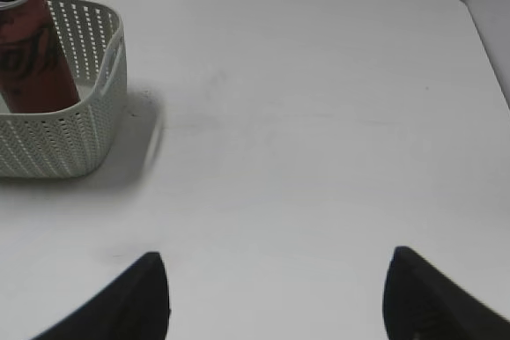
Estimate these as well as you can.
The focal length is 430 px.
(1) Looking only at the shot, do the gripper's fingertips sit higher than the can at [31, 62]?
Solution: No.
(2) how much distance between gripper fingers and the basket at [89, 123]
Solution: About 26.6 cm.
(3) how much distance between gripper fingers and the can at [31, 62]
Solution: About 29.7 cm.
